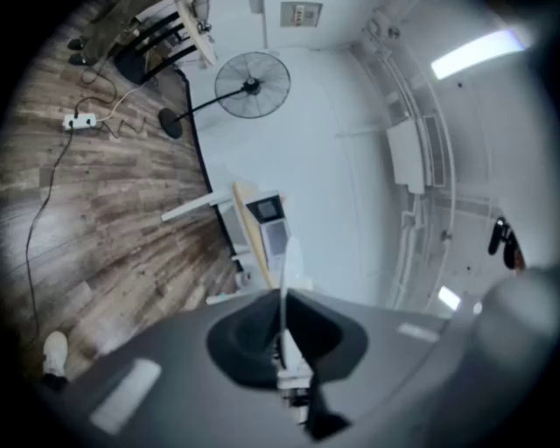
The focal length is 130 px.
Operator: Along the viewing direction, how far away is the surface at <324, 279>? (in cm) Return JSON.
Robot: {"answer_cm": 214.7}
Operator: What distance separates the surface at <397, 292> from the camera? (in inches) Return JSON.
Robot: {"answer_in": 74.5}
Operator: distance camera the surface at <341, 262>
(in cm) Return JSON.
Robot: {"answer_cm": 209.0}
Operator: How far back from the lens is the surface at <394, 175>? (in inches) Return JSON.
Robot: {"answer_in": 70.0}
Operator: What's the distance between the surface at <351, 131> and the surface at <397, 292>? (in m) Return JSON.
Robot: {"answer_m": 2.979}
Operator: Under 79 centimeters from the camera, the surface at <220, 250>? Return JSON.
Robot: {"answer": false}
